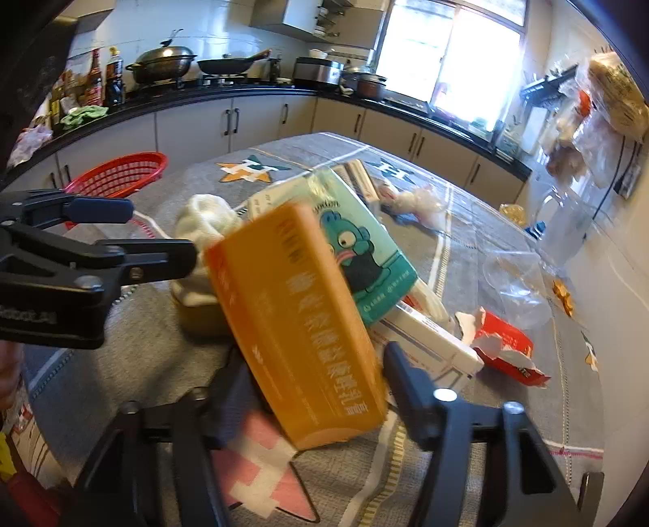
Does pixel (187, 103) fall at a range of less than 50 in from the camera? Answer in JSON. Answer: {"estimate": true}
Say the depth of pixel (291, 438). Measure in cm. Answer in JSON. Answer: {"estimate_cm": 10.3}
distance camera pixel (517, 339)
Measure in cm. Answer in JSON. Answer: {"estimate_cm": 17.0}
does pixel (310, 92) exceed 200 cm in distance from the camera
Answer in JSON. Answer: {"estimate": false}
